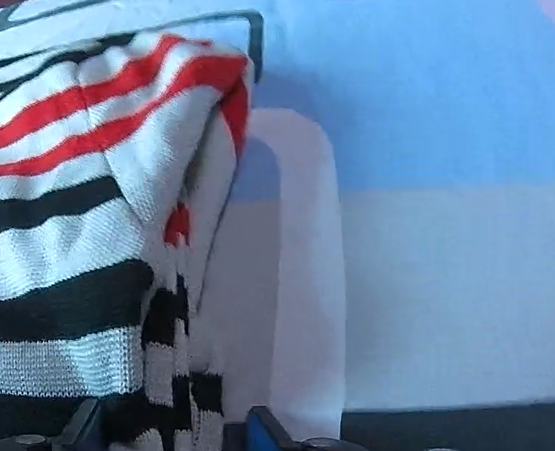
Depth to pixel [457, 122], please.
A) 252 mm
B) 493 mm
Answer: A) 252 mm
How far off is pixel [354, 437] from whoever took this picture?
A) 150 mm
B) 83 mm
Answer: A) 150 mm
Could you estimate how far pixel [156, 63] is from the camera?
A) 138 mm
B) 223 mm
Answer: B) 223 mm
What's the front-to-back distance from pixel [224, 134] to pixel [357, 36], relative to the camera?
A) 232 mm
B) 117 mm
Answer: B) 117 mm
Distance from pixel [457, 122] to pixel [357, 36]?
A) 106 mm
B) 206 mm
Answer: A) 106 mm
